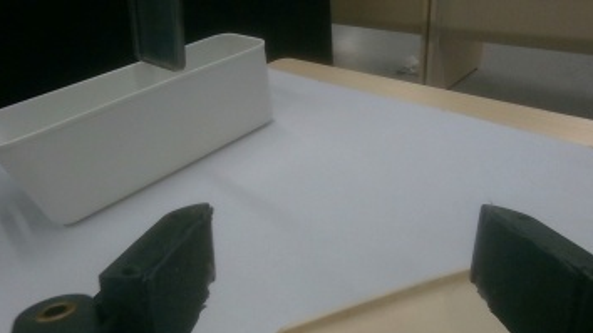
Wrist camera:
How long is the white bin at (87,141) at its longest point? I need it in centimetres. 25.7
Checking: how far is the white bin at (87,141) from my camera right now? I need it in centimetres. 31.8
